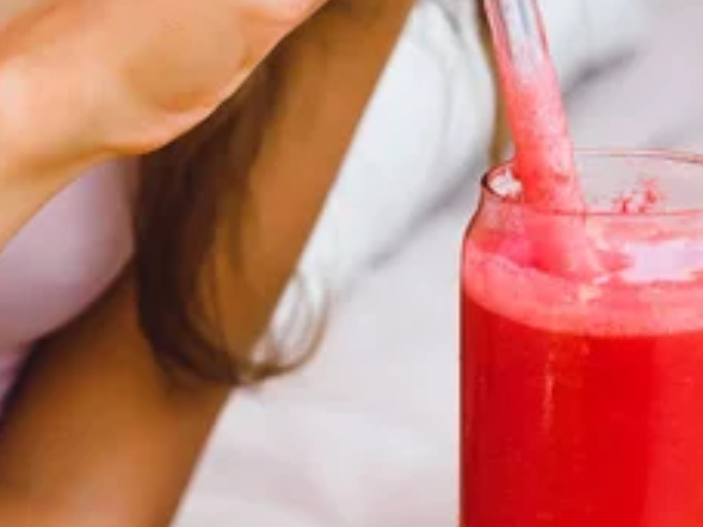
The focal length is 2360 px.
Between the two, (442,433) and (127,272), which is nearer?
(127,272)

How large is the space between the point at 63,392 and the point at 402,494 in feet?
1.41

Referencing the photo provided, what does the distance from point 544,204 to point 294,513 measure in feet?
2.91

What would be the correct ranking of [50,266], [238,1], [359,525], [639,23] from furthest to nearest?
[639,23]
[359,525]
[50,266]
[238,1]

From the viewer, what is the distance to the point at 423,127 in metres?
2.06

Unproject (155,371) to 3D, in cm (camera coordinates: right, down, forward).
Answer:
(-10, 6, 127)

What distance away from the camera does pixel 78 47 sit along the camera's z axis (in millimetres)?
813

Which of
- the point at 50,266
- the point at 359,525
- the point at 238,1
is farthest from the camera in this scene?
the point at 359,525

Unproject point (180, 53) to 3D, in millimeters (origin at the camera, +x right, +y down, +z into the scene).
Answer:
(-57, -71, 802)

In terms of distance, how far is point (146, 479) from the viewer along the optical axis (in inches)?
50.1

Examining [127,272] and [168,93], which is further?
[127,272]

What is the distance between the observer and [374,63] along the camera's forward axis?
1.22 meters

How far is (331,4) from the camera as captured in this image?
1.20 m

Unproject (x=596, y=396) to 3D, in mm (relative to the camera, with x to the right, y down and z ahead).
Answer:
(83, 45, 792)

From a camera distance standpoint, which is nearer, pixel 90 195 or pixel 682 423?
pixel 682 423

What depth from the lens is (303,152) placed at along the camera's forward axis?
48.1 inches

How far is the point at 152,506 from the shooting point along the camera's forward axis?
1.28m

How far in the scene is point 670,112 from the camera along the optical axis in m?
2.43

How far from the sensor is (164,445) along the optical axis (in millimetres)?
1279

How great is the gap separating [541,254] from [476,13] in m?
0.47

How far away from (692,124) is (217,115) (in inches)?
51.7

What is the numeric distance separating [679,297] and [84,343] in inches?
22.3

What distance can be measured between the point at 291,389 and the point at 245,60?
1.04 meters
